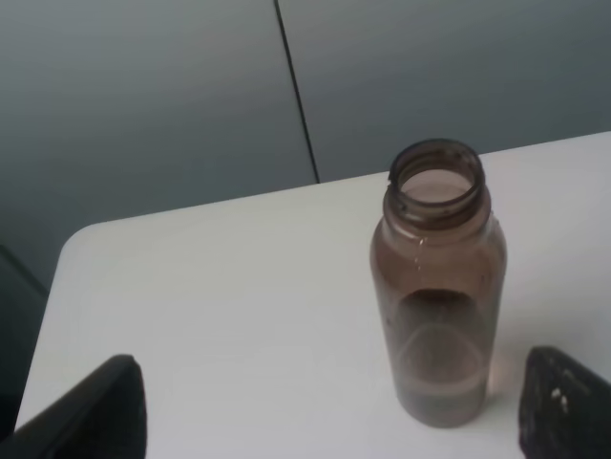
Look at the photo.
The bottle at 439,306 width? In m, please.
Best guess: 0.063 meters.
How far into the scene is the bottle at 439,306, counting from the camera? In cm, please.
Depth: 27.0 centimeters.
